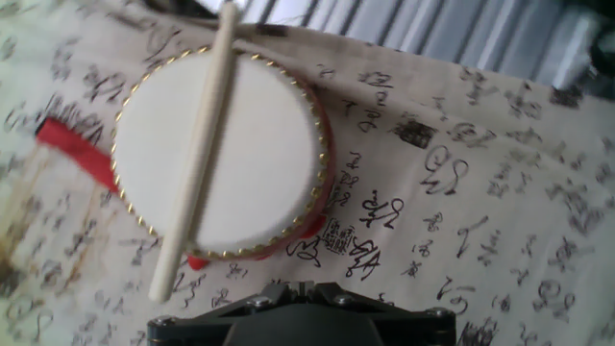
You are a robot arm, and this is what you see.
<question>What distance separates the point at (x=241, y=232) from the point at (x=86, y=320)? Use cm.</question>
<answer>22.3</answer>
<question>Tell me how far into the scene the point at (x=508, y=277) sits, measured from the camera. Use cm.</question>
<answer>43.8</answer>
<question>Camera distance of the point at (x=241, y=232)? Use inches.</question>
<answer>12.6</answer>
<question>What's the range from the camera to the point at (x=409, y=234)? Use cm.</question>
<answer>43.6</answer>
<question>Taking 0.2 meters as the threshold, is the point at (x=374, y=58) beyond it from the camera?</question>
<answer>Yes</answer>
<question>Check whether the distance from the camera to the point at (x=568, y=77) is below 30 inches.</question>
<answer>Yes</answer>
